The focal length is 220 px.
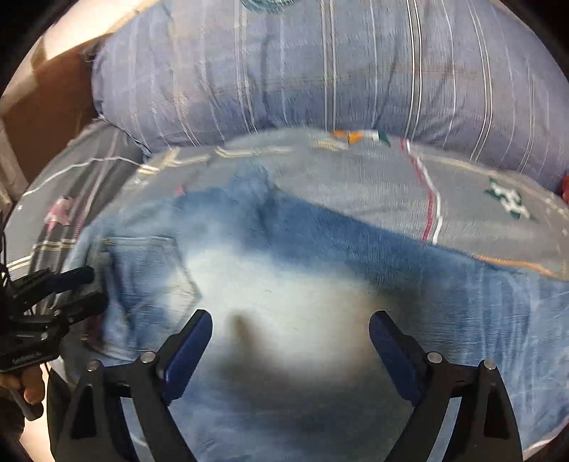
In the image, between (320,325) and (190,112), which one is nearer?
(320,325)

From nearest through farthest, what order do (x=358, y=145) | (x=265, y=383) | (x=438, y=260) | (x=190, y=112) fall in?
(x=265, y=383) < (x=438, y=260) < (x=358, y=145) < (x=190, y=112)

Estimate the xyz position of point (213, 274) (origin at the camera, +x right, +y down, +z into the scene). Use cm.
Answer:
(-5.3, 1.9, 15.0)

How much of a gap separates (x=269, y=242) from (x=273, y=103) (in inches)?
11.37

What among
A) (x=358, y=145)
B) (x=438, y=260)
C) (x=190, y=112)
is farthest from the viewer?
(x=190, y=112)

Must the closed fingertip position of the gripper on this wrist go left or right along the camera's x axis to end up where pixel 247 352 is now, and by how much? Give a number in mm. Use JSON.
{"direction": "left", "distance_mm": 27}

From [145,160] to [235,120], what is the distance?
0.858ft

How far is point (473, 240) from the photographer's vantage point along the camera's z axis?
0.15 m

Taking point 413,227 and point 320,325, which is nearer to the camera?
point 320,325

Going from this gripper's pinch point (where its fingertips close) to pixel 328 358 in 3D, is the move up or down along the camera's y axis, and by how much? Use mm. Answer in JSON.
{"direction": "down", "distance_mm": 34}

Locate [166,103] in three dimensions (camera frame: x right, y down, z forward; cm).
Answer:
(-25.4, -30.5, 33.2)

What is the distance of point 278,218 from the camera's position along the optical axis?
0.17 metres

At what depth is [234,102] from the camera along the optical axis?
0.32 meters

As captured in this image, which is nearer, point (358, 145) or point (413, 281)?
point (413, 281)

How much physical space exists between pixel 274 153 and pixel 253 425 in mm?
309

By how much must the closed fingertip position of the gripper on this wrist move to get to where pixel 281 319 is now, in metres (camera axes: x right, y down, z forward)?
(-0.005, 0.012, 0.013)

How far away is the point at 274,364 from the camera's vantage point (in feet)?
0.42

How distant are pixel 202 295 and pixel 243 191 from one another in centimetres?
8.8

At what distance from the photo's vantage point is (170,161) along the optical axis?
363 millimetres

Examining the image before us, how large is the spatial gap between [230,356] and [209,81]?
0.43 meters

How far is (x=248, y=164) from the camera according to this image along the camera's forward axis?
0.906 ft

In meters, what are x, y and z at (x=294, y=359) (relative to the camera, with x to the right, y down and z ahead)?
(0.005, 0.072, 0.128)

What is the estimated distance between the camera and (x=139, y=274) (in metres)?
0.15

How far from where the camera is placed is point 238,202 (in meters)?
0.17

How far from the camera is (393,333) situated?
0.09 m

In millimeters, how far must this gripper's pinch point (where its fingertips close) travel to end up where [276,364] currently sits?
39
